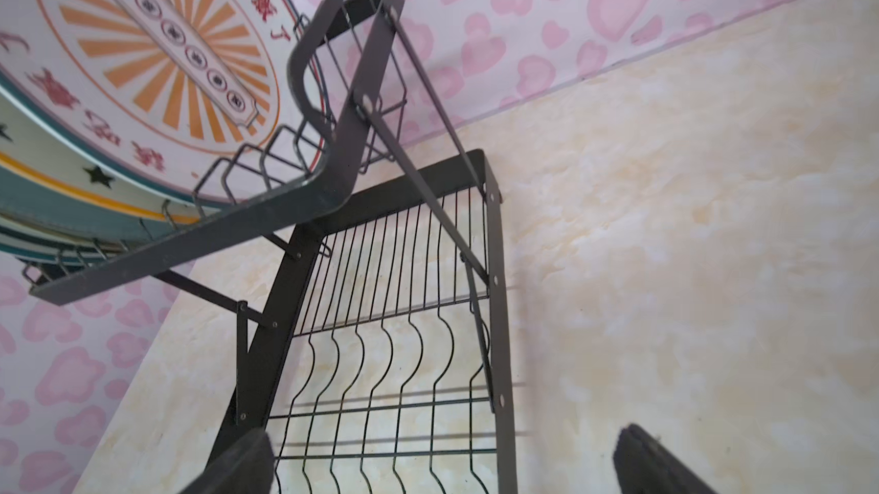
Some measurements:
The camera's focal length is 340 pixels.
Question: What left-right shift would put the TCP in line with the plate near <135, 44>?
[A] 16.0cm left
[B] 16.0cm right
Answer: A

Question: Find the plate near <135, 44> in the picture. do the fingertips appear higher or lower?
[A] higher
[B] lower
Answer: B

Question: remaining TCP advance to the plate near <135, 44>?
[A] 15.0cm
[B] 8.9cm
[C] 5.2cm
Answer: A

